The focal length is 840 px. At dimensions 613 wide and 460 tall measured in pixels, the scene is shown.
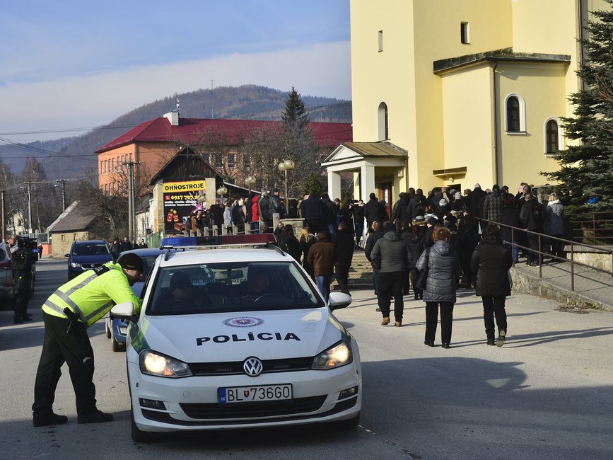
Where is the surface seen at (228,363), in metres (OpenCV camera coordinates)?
(-0.59, 1.02, 6.41)

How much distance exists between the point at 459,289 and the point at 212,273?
1550cm

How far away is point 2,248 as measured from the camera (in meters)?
25.2

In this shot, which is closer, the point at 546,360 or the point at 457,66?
the point at 546,360

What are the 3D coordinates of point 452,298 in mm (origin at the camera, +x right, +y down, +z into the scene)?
(2118, 992, 12236)

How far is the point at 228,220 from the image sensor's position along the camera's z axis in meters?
34.6

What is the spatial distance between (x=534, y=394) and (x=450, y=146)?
99.3 ft

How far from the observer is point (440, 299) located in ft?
40.1

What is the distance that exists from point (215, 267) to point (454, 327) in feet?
26.8

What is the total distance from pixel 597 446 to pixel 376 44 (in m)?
36.4

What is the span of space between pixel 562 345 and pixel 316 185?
4362cm

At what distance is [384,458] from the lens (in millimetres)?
6274

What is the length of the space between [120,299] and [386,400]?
114 inches

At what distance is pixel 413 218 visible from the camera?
2435cm

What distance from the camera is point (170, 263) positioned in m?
8.12

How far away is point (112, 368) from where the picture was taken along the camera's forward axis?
11432 millimetres

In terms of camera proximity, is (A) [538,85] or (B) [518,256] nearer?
(B) [518,256]

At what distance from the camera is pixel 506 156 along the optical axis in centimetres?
3591

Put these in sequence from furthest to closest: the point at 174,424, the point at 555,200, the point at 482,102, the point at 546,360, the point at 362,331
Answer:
1. the point at 482,102
2. the point at 555,200
3. the point at 362,331
4. the point at 546,360
5. the point at 174,424

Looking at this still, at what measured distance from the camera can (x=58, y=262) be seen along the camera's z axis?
77.6 m

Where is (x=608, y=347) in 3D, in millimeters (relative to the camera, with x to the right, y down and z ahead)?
(4419, 1713, 12333)

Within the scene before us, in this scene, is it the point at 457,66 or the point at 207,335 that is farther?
the point at 457,66

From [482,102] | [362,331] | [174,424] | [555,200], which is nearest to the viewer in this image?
[174,424]
